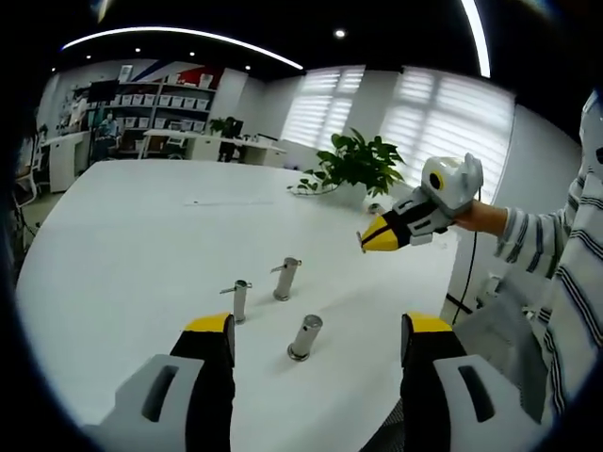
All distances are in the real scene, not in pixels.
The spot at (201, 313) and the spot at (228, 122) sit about 350 centimetres from each other.
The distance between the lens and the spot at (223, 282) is 27 centimetres.
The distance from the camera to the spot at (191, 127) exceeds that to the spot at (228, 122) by 85 centimetres.
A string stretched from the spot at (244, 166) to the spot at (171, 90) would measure 441 centimetres.
